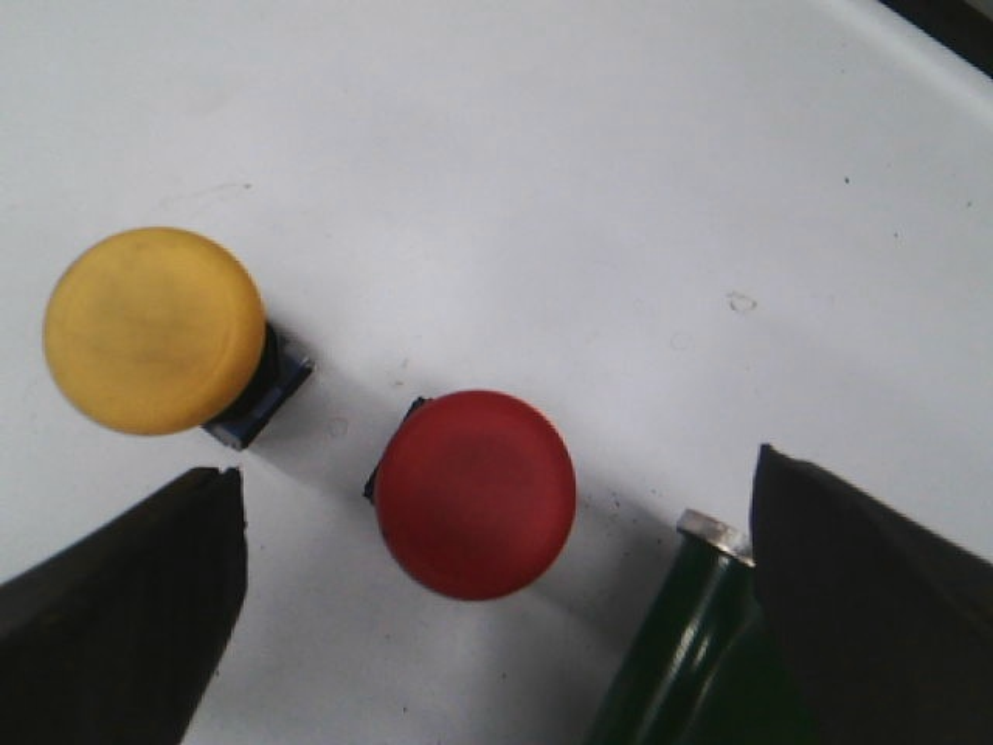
With pixel rows counted downward from the top edge, which has the larger row number, the red-capped button at pixel <474, 480> or the yellow button at pixel <157, 317>?
The red-capped button
With pixel x increasing to the right, is the yellow button at pixel <157, 317>'s x-coordinate minus the image centre's x negative or positive?
Negative
Suppose a light puff of air blows the red-capped button at pixel <474, 480> slightly toward the camera's right. Do the red-capped button at pixel <474, 480> and the yellow button at pixel <157, 317> end up closer together or further apart?
Further apart
